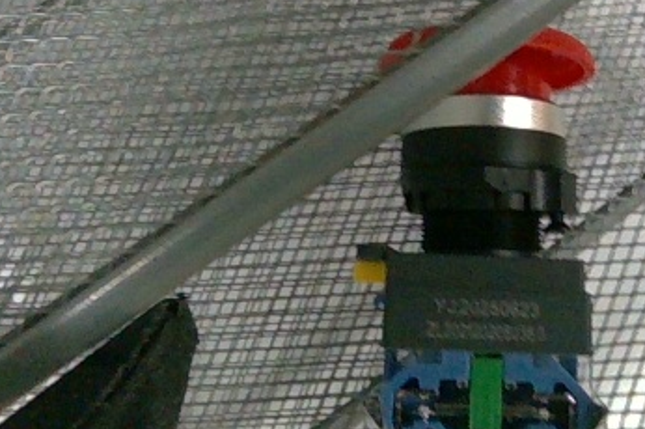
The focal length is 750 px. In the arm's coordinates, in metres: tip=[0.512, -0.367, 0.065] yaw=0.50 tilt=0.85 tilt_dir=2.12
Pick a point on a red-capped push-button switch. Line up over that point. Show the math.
Red-capped push-button switch: at (483, 316)
Spot straight below the gripper: (484, 315)
Gap right in the image ≈ 0.000 m
Gap up in the image ≈ 0.000 m
Image right, in the arm's axes = (cos(yaw), sin(yaw)) = (cos(0.50), sin(0.50)) = (0.878, 0.479)
Image up, in the arm's axes = (-sin(yaw), cos(yaw)) = (-0.479, 0.878)
Move = gap right × image right + gap up × image up = 0.000 × (0.878, 0.479) + 0.000 × (-0.479, 0.878) = (0.000, 0.000) m
New position = tip + move = (0.512, -0.367) + (0.000, 0.000) = (0.512, -0.367) m
Length of the move = √(0.000² + 0.000²) = 0.000 m
Already lined up (within 0.02 m)? 0.000 < 0.02, so yes
